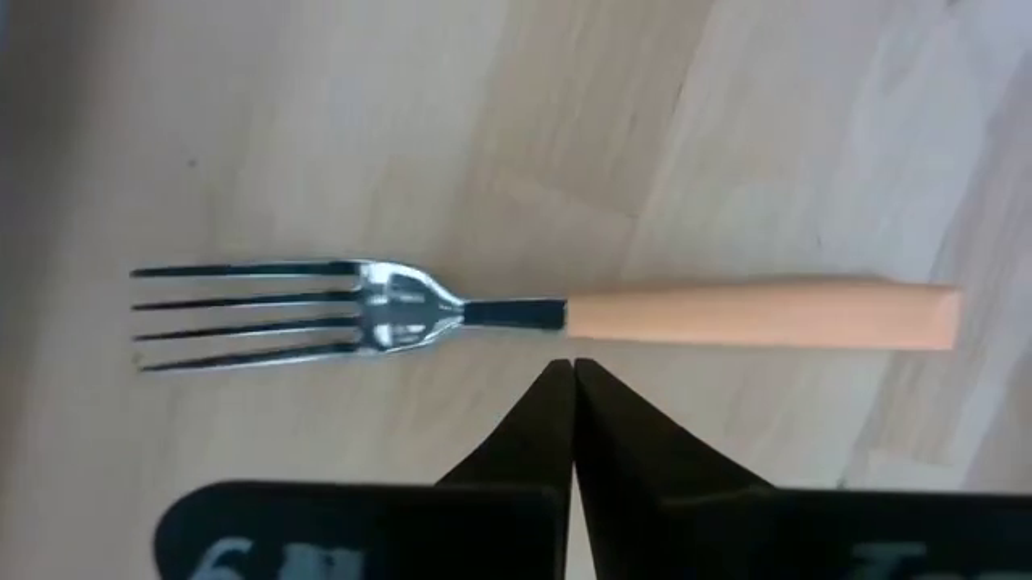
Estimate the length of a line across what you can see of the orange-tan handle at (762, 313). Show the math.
True span ~ 1.5 cm
Endpoints: (761, 344), (763, 284)
Span in the image = sqrt((763 - 761)**2 + (344 - 284)**2) = 60 px
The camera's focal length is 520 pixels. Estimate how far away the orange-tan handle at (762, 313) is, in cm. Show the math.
Distance from the camera = focal length * true span / span in the image = 520 * 1.5 / 60 = 13.0 cm
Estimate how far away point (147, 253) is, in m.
0.12
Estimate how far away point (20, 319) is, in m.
0.11
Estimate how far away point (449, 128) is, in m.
0.12
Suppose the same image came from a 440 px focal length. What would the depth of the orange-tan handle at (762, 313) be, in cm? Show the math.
Distance from the camera = focal length * true span / span in the image = 440 * 1.5 / 60 = 11.0 cm
